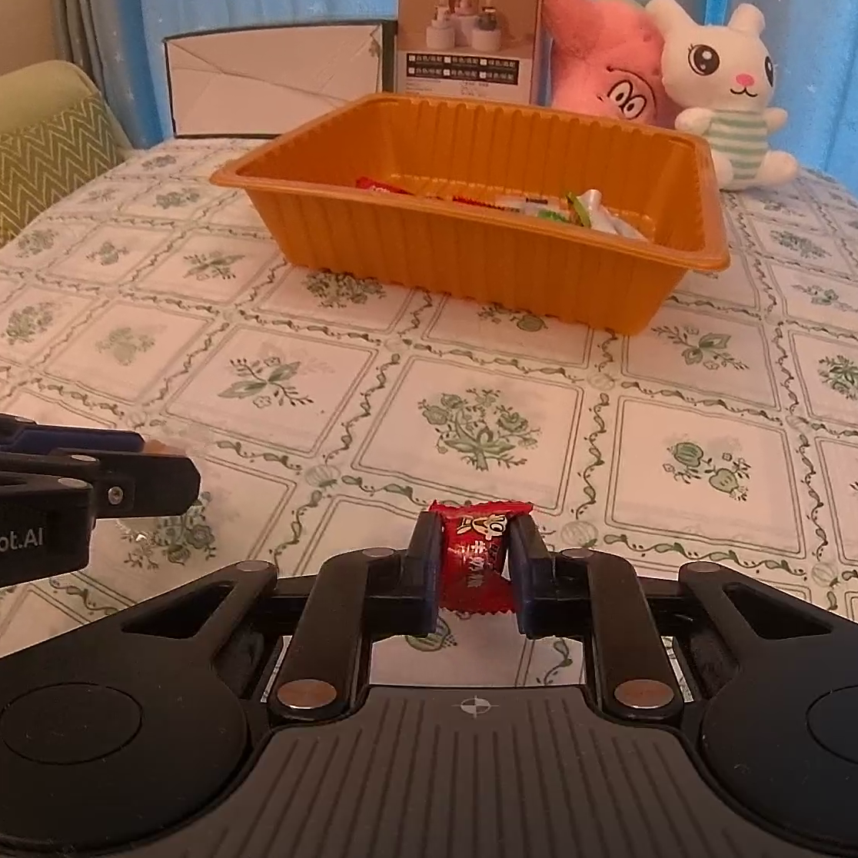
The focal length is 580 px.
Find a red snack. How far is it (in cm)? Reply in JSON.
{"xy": [473, 530], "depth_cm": 13.3}
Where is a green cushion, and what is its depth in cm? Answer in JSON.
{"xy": [8, 176], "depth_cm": 82.2}
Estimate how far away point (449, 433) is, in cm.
24.1
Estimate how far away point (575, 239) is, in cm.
23.8
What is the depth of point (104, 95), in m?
1.115
